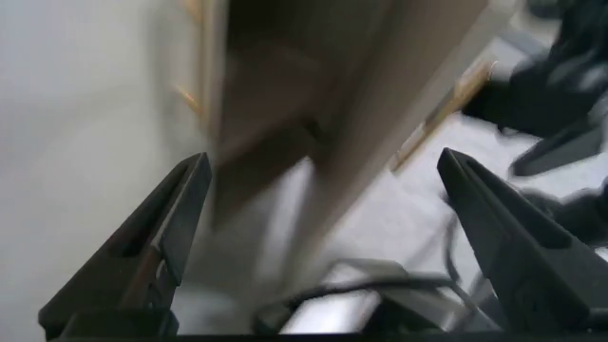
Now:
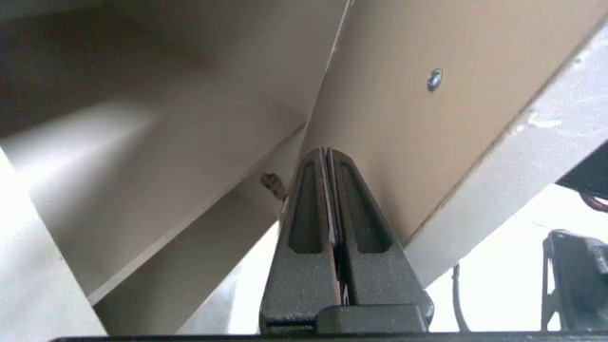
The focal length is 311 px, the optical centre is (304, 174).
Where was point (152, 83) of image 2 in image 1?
[251, 40]
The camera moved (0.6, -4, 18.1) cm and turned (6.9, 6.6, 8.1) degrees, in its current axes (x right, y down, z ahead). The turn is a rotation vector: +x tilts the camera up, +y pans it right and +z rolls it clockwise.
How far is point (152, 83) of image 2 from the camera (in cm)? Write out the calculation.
In image 1: (251, 40)
Lens distortion: small
Corrected for the turn = (251, 40) rotated by (-6.9, -6.6, -8.1) degrees = (201, 90)
Disparity in x = 201 - 152 = 49 px
Pixels from centre = 201 - 304 = -103 px
Depth = (focal length * move right - pixels from centre * move ahead) / disparity = (311 * 0.6 - (-103) * 18.1) / 49 = (186.6 - (-1864.3)) / 49 = 2050.9 / 49 = 41.9 cm
